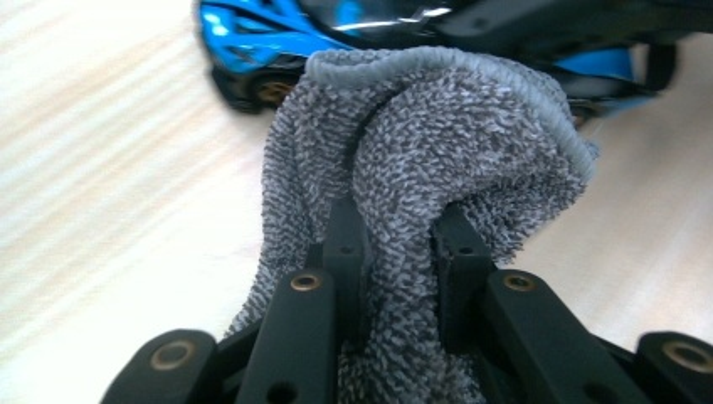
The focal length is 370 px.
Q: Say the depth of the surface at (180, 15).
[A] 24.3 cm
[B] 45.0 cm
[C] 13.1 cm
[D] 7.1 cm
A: [C] 13.1 cm
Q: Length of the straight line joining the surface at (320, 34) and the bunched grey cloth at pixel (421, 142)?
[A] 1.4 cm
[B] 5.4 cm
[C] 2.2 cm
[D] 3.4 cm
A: [B] 5.4 cm
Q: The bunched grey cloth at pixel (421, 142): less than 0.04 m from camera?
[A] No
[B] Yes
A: [A] No
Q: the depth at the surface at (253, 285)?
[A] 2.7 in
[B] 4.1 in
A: [B] 4.1 in
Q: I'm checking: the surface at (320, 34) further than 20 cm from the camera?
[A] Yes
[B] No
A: [B] No
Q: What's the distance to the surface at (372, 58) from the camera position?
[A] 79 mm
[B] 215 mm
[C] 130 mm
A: [A] 79 mm
